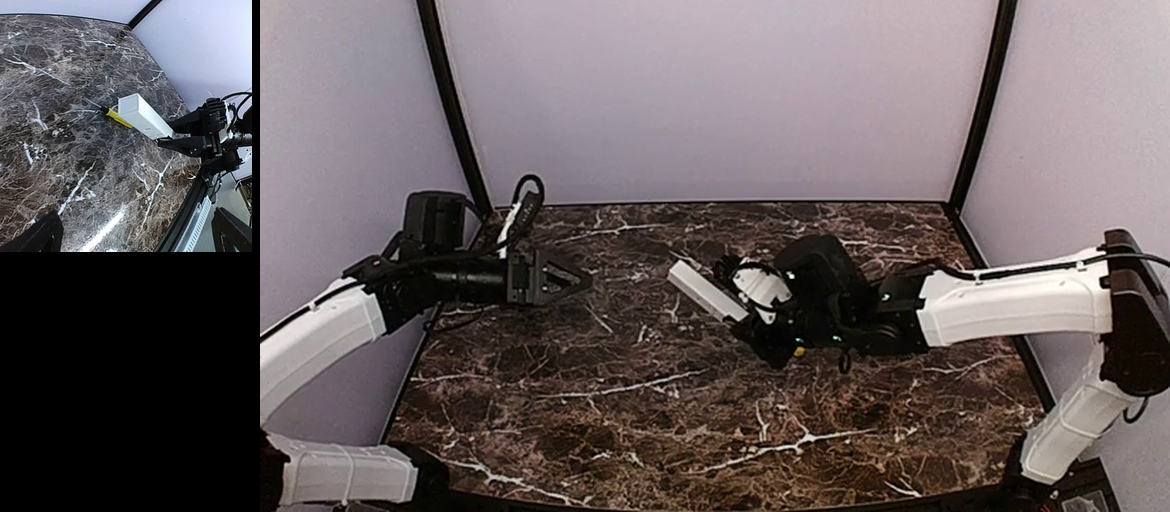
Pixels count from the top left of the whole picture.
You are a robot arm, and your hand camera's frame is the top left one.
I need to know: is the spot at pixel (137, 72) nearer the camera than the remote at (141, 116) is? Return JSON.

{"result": false}

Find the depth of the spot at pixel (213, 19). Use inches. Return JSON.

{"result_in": 25.0}

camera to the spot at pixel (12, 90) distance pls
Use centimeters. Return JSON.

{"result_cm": 30.1}

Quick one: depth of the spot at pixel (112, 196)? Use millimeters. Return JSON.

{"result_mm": 345}

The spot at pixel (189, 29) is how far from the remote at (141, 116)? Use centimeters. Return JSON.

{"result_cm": 71.8}

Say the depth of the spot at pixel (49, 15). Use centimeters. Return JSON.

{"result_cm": 47.0}

